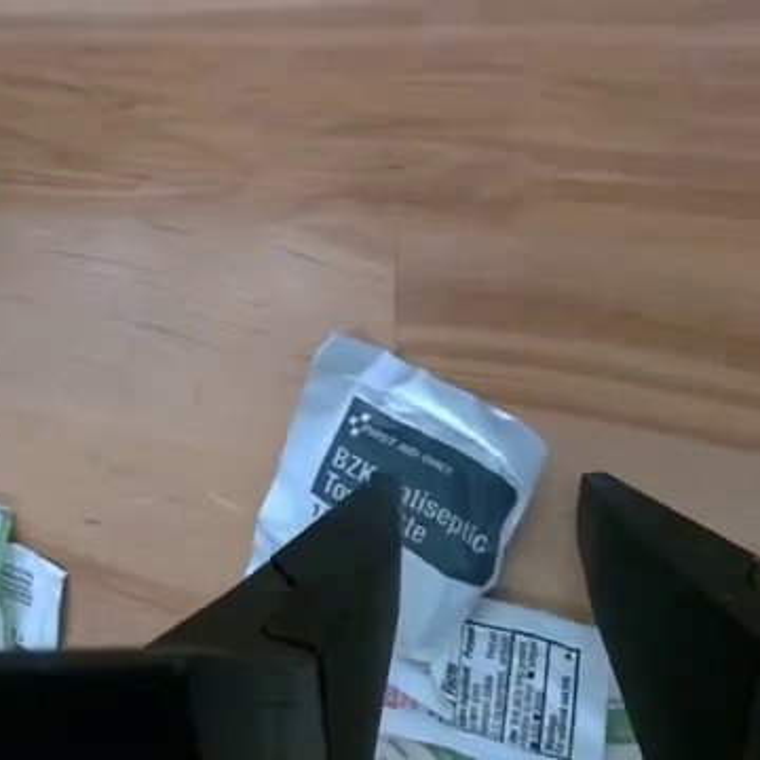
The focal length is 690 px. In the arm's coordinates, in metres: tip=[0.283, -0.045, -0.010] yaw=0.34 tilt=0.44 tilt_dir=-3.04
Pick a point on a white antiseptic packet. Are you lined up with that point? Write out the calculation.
White antiseptic packet: at (387, 421)
Going straight down, the gripper lands at: (502, 496)
Offset right in the image ≈ -0.021 m
Offset up in the image ≈ 0.010 m
Image right, in the arm's axes = (cos(yaw), sin(yaw)) = (cos(0.34), sin(0.34)) = (0.943, 0.333)
Image up, in the arm's axes = (-sin(yaw), cos(yaw)) = (-0.333, 0.943)
Move = offset right × image right + offset up × image up = -0.021 × (0.943, 0.333) + 0.010 × (-0.333, 0.943) = (-0.023, 0.002) m
New position = tip + move = (0.283, -0.045) + (-0.023, 0.002) = (0.260, -0.043) m
Length of the move = √((-0.023)² + 0.002²) = 0.023 m
Lined up (within 0.02 m)? 0.023 ≥ 0.02, so no
